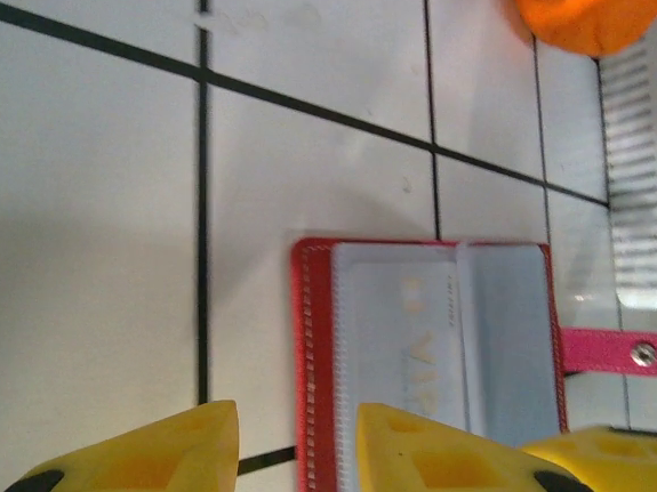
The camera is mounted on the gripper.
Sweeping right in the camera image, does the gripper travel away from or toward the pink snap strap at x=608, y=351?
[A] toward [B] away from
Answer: [A] toward
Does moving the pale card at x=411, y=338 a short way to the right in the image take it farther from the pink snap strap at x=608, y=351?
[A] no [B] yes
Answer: [A] no
